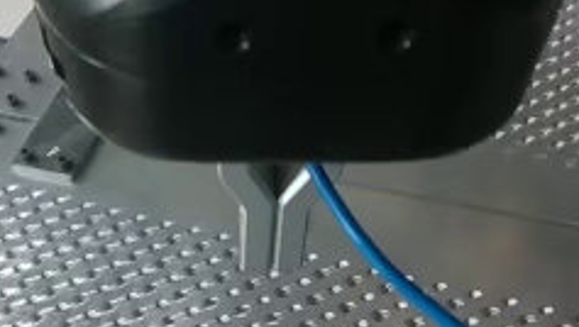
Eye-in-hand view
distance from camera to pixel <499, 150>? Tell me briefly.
Close to 0.539 meters.
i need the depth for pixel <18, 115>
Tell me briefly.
Estimated at 0.567 meters.
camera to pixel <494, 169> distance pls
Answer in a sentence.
Its depth is about 0.527 meters.
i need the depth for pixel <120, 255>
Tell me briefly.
Approximately 0.475 meters.
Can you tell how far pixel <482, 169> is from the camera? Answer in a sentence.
Pixel <482, 169> sits about 0.527 meters away.
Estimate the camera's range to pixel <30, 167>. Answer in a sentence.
Pixel <30, 167> sits about 0.523 meters away.
